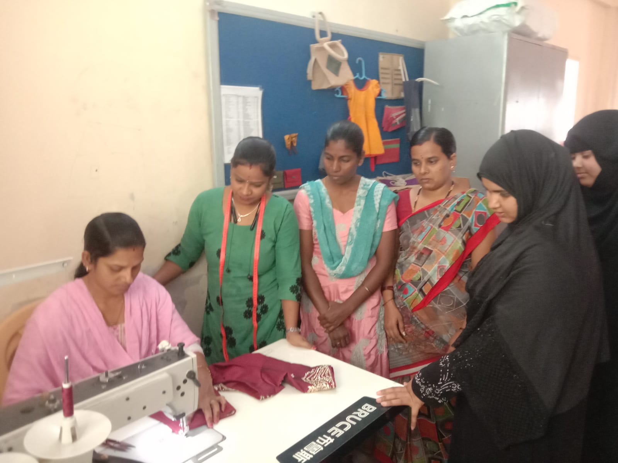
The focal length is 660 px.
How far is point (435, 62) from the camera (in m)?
3.418
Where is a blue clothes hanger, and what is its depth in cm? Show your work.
Position in the image: (360, 78)
Opposite edges: (335, 89), (370, 79)
Span in the image = sqrt((370 - 335)**2 + (89 - 79)**2) = 36 px
Actual span ~ 17.3 cm
Distance from the camera = focal length * actual span / span in the image = 660 * 17.3 / 36 = 317.2 cm
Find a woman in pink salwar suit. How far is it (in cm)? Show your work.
Position in the image: (102, 318)
Opposite edges: (2, 398), (158, 283)
Span in the image = sqrt((158 - 2)**2 + (398 - 283)**2) = 194 px
Actual span ~ 55.3 cm
Distance from the camera = focal length * actual span / span in the image = 660 * 55.3 / 194 = 188.1 cm
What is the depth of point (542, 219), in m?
1.831
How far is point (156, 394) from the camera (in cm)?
167.0
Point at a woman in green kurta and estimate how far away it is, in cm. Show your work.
Position in the image: (241, 257)
Opposite edges: (241, 141), (245, 352)
Span in the image = sqrt((245 - 241)**2 + (352 - 141)**2) = 211 px
Actual span ~ 74.8 cm
Distance from the camera = focal length * actual span / span in the image = 660 * 74.8 / 211 = 234.0 cm
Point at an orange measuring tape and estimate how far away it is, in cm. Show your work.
Position in the image: (255, 268)
Opposite edges: (228, 359), (231, 190)
Span in the image = sqrt((231 - 228)**2 + (359 - 190)**2) = 169 px
Actual span ~ 59.1 cm
Distance from the camera = focal length * actual span / span in the image = 660 * 59.1 / 169 = 230.8 cm
